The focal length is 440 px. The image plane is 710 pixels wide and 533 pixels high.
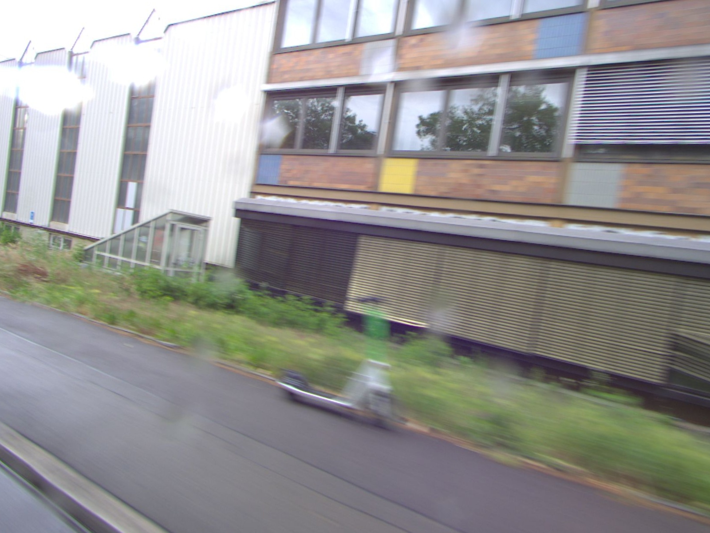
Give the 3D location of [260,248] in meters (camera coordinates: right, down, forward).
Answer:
(-3.08, -0.54, 14.29)

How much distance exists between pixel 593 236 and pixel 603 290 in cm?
111

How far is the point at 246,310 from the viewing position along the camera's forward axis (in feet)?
31.6

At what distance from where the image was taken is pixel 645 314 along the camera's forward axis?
8.69m

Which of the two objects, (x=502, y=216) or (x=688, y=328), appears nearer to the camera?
(x=688, y=328)

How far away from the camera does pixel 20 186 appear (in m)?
24.8

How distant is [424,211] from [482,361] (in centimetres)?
423

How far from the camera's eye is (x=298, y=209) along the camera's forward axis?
43.6ft

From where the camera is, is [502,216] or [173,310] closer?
[173,310]

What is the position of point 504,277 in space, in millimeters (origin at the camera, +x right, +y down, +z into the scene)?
(3494, 250, 10194)

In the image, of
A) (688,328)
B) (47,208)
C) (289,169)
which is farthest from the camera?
(47,208)

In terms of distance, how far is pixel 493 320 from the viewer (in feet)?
33.6

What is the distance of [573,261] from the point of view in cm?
943

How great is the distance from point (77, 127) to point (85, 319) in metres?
19.0

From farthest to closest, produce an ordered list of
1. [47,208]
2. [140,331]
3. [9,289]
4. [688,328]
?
[47,208], [9,289], [688,328], [140,331]

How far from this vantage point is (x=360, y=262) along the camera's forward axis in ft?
39.9

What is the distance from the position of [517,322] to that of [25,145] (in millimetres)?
27655

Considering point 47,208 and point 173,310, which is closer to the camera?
point 173,310

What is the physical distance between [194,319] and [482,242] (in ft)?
21.7

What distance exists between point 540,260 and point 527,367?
2.52 metres

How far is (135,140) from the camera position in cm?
1944

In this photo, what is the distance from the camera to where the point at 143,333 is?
6771mm

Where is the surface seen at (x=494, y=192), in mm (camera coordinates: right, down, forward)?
(3481, -1763, 10941)
